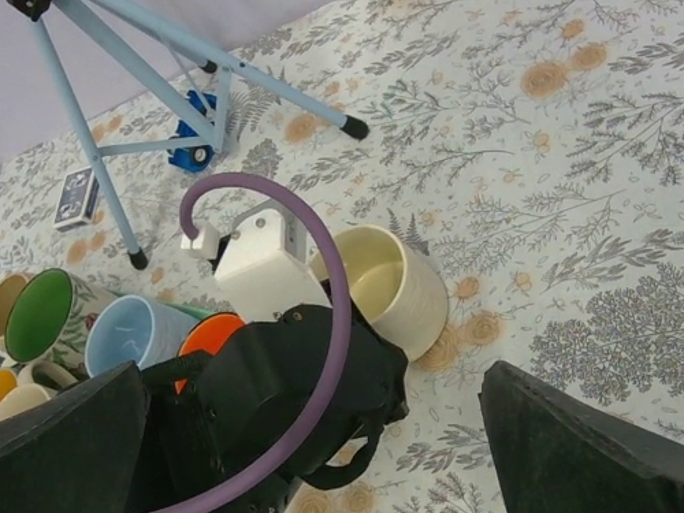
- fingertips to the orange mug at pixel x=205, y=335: 0.379 m
